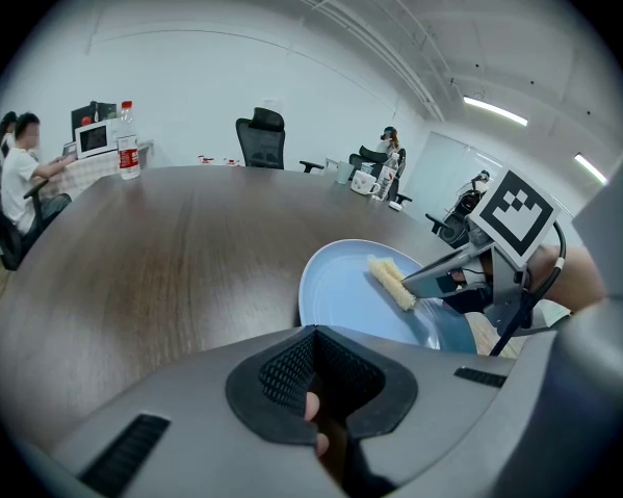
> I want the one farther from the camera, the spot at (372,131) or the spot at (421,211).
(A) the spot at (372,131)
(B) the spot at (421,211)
B
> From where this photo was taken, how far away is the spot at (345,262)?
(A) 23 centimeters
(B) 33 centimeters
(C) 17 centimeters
A
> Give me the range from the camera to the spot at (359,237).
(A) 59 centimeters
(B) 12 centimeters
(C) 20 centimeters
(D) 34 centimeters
D
